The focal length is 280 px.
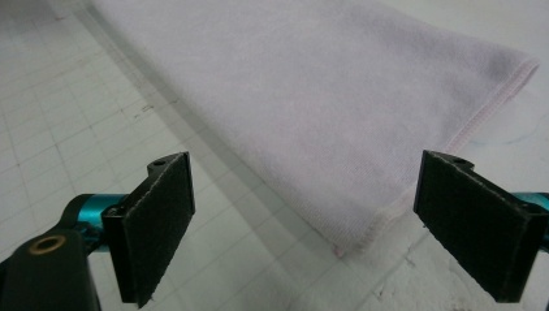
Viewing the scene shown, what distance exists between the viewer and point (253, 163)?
16.3 cm

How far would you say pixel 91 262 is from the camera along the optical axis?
14.2 cm

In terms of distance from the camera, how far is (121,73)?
22.8 cm

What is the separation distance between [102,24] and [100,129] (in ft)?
0.486

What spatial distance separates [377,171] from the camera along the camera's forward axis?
16.3 cm

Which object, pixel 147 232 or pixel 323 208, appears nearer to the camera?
pixel 147 232

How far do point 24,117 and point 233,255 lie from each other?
0.192 metres

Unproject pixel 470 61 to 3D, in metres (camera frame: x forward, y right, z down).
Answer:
(0.184, 0.128, -0.061)

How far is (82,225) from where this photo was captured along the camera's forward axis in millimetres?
70

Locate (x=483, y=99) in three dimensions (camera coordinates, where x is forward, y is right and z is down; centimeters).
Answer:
(16.8, 12.5, -3.3)

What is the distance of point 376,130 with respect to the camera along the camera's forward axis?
179mm

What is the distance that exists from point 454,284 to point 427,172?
7.0 centimetres

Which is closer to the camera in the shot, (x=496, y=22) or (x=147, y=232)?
(x=147, y=232)

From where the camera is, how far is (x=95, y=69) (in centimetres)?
23.4

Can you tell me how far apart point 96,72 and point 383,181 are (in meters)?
0.236

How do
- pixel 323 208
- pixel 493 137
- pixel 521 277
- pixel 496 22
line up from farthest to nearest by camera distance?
pixel 496 22 → pixel 493 137 → pixel 323 208 → pixel 521 277

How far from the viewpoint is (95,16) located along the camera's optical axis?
288mm

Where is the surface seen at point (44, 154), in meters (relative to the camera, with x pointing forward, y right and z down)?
(0.184, -0.151, -0.001)

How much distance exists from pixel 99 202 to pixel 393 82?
7.50 inches

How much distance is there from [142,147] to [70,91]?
3.73 inches

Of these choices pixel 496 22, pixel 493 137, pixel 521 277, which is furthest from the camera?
pixel 496 22

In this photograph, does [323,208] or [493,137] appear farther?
[493,137]

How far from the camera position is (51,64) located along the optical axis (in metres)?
0.244
